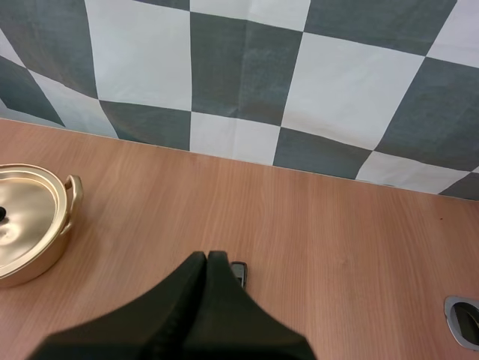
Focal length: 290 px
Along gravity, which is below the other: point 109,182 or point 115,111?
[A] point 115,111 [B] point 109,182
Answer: B
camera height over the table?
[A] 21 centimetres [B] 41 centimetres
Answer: B
